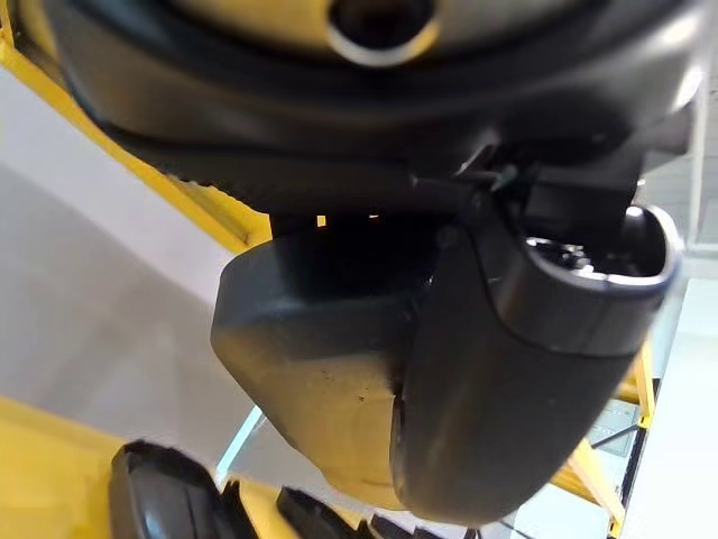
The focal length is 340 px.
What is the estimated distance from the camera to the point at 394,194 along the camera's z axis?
0.066 metres

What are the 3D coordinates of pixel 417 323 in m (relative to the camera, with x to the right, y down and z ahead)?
(0.010, 0.010, 0.077)

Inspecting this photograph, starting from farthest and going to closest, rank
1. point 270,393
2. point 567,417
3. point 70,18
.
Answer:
1. point 270,393
2. point 567,417
3. point 70,18

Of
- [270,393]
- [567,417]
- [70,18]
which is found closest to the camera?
[70,18]

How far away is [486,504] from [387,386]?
0.140 feet

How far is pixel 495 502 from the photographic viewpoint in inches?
3.61

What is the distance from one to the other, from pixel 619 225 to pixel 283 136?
0.193ft

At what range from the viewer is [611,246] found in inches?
2.46

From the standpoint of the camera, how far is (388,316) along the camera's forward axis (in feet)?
0.256

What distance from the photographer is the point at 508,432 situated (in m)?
0.075

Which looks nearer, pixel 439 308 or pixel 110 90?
pixel 110 90

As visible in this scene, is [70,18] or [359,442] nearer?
[70,18]

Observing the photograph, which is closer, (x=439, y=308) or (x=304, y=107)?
(x=304, y=107)

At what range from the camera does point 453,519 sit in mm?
101

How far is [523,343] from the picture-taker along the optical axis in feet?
0.203

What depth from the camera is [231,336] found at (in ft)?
0.283

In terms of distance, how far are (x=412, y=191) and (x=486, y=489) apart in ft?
0.256

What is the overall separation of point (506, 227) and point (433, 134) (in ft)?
0.067

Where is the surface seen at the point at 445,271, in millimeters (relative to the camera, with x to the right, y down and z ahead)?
(14, -2, 68)

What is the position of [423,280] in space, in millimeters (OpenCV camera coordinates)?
(11, 0, 78)

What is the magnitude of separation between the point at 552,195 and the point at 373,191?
0.031 m

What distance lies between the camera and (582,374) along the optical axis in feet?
0.208
